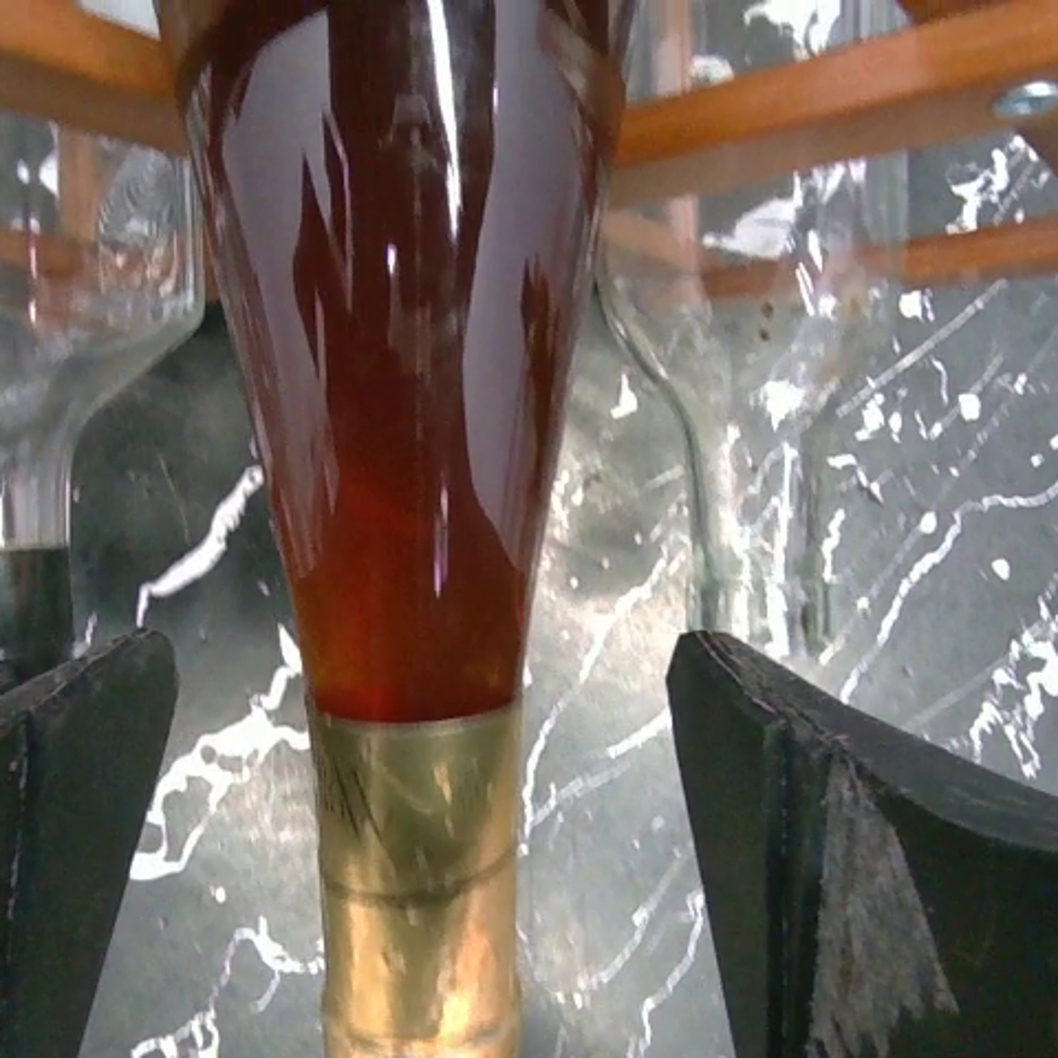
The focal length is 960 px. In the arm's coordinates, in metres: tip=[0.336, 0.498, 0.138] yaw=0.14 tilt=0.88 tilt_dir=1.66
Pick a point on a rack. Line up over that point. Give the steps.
Rack: pixel (902, 93)
Where the gripper would land: (423, 651)
Error right in the image ≈ 0.059 m
Error up in the image ≈ 0.072 m
Image right, in the arm's axes = (cos(yaw), sin(yaw)) = (cos(0.14), sin(0.14)) = (0.990, 0.140)
Image up, in the arm's axes = (-sin(yaw), cos(yaw)) = (-0.140, 0.990)
Move = error right × image right + error up × image up = 0.059 × (0.990, 0.140) + 0.072 × (-0.140, 0.990) = (0.048, 0.080) m
Target = tip + move = (0.336, 0.498) + (0.048, 0.080) = (0.384, 0.578) m
Distance to move = √(0.048² + 0.080²) = 0.093 m
Lined up already (within 0.02 m)? 0.093 ≥ 0.02, so no
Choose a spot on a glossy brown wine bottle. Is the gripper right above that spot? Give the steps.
Glossy brown wine bottle: pixel (404, 122)
Where the gripper would land: (423, 651)
Error right in the image ≈ -0.002 m
Error up in the image ≈ 0.065 m
Image right, in the arm's axes = (cos(yaw), sin(yaw)) = (cos(0.14), sin(0.14)) = (0.990, 0.140)
Image up, in the arm's axes = (-sin(yaw), cos(yaw)) = (-0.140, 0.990)
Move = error right × image right + error up × image up = -0.002 × (0.990, 0.140) + 0.065 × (-0.140, 0.990) = (-0.011, 0.064) m
Target = tip + move = (0.336, 0.498) + (-0.011, 0.064) = (0.325, 0.562) m
Distance to move = √((-0.011)² + 0.064²) = 0.065 m
Lined up (within 0.02 m)? 0.065 ≥ 0.02, so no
